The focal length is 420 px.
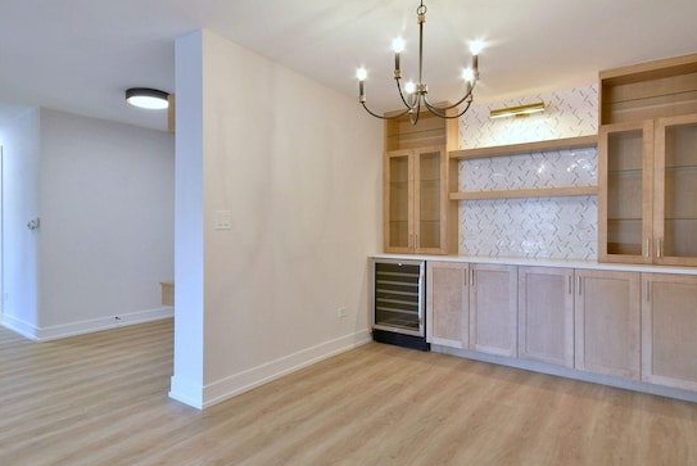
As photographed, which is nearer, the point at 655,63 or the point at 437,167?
the point at 655,63

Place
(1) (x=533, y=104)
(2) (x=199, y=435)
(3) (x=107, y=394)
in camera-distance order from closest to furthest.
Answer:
(2) (x=199, y=435), (3) (x=107, y=394), (1) (x=533, y=104)

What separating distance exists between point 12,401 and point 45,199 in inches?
97.5

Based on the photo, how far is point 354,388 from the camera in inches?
127

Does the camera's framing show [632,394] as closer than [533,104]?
Yes

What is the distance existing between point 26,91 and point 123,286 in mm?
2393

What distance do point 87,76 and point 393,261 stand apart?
10.8 ft

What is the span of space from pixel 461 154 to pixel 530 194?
81cm

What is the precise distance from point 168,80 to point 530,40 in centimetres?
302

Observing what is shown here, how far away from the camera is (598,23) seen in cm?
274

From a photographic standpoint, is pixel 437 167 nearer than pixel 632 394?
No

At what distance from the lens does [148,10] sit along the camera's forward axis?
101 inches

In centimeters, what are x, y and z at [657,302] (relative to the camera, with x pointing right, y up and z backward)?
(221, -50, -306)

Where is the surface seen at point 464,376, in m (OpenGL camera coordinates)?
(0.94, -1.17, -3.49)

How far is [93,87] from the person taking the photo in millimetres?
3973

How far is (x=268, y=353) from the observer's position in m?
3.37

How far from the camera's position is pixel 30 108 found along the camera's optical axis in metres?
4.65

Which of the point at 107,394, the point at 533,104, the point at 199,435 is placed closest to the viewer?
the point at 199,435

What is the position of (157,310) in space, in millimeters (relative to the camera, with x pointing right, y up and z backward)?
(-2535, -1019, -5619)

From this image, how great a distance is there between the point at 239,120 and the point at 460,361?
2.82 meters

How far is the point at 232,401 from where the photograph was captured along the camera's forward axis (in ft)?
9.73

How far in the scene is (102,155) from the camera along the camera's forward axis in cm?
511

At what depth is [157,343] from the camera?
174 inches
